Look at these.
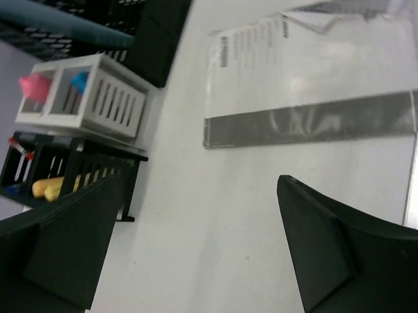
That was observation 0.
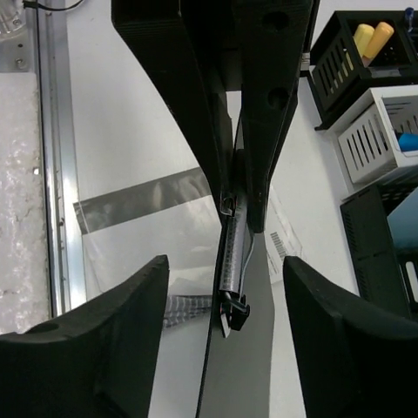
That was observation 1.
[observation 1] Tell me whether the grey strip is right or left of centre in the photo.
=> left
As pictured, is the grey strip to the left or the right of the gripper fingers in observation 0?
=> right
